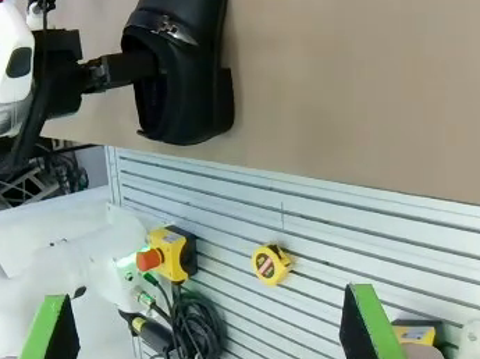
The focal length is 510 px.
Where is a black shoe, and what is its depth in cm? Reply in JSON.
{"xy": [187, 103], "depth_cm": 51.8}
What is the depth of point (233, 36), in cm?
53.0
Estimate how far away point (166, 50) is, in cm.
50.6
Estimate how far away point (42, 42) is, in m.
0.47
